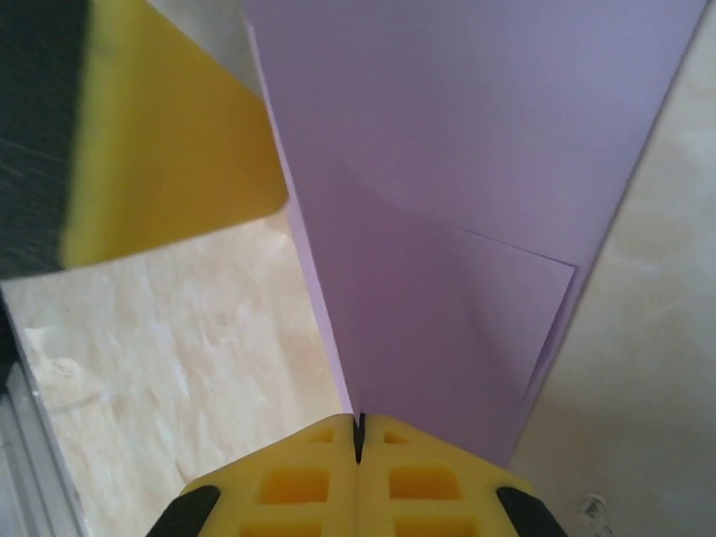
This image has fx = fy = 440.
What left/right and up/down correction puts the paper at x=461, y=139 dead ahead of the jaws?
23 millimeters right / 56 millimeters up

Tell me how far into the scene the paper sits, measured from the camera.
102 millimeters

